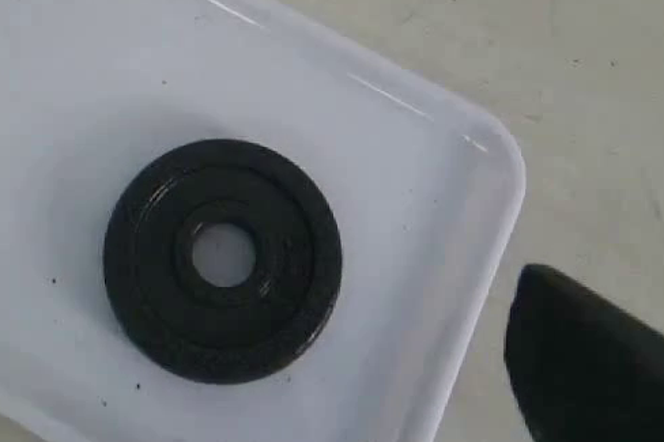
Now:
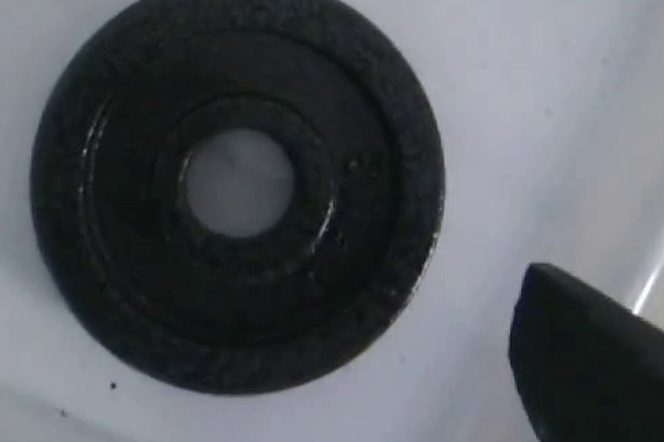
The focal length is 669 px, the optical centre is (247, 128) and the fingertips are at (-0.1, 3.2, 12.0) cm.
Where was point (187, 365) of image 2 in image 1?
[187, 356]
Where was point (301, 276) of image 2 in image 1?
[259, 306]
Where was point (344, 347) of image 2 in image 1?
[285, 350]
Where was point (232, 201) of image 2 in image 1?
[218, 267]
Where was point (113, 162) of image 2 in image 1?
[152, 234]
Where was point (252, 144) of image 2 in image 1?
[230, 234]
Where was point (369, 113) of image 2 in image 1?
[297, 213]
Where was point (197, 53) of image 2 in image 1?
[202, 176]
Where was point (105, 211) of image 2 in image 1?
[145, 260]
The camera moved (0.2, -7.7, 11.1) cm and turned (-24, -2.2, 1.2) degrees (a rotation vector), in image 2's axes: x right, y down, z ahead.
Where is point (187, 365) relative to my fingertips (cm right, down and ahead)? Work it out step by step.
Same point in image 1: (187, 356)
Lens distortion: small
Without the rotation = (187, 356) rotated by (24, 2.2, -1.2) degrees = (217, 68)
Parallax in y = 68 − 365 = -297 px
Pixels from centre = 68 − 128 = -60 px
Depth = (focal length × move down − pixels from centre × move ahead) / parallax = (669 × (-7.7) − (-60) × 11.1) / (-297) = (-5151.3 − (-666)) / (-297) = -4485.3 / (-297) = 15.1 cm
Right of the camera = (x − centre x) × depth / focal length = (187 − 247) × 15.1 / 669 = -1.4 cm
Down from the camera = (y − centre y) × depth / focal length = (365 − 128) × 15.1 / 669 = 5.3 cm
From the fingertips = (right, down, depth) − fingertips = (-1.4, 5.3, 15.1) − (-0.1, 3.2, 12.0) = (-1.3, 2.1, 3.1) cm
Is that point where the fingertips would close? no
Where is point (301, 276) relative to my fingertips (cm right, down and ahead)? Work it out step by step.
Same point in image 1: (259, 306)
Lens distortion: small
Without the rotation = (259, 306) rotated by (24, 2.2, -1.2) degrees = (285, 20)
Parallax in y = 20 − 276 = -256 px
Pixels from centre = 20 − 128 = -108 px
Depth = (focal length × move down − pixels from centre × move ahead) / parallax = (669 × (-7.7) − (-108) × 11.1) / (-256) = (-5151.3 − (-1198.8)) / (-256) = -3952.5 / (-256) = 15.4 cm
Right of the camera = (x − centre x) × depth / focal length = (301 − 247) × 15.4 / 669 = 1.2 cm
Down from the camera = (y − centre y) × depth / focal length = (276 − 128) × 15.4 / 669 = 3.4 cm
From the fingertips = (right, down, depth) − fingertips = (1.2, 3.4, 15.4) − (-0.1, 3.2, 12.0) = (1.3, 0.2, 3.4) cm
Is that point where the fingertips would close? no
